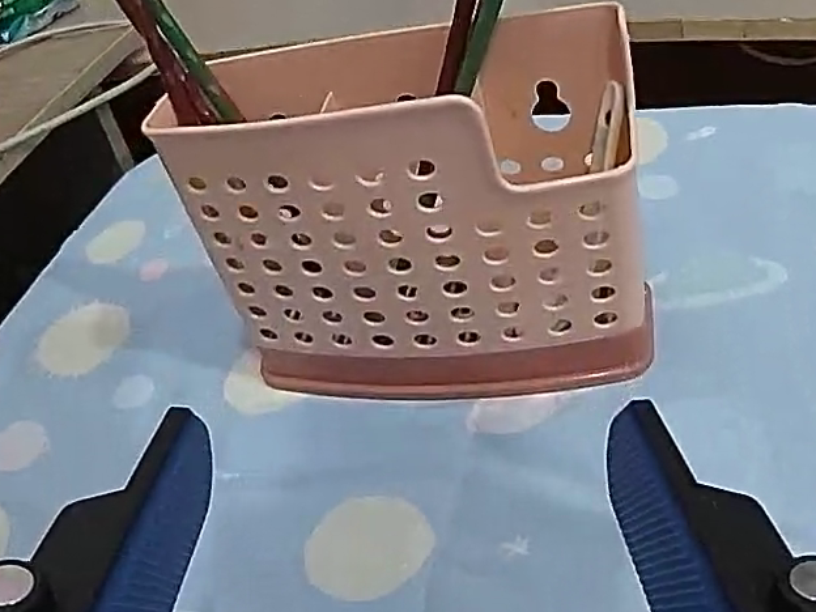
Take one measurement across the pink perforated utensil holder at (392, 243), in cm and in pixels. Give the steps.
True size ≈ 15.8 cm
Opposite edges: (379, 34), (428, 398)
Size in the image = √((428 − 379)² + (398 − 34)²) = 367 px
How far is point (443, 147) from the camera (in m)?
0.276
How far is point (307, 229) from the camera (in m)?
0.311
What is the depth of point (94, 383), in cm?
41.3
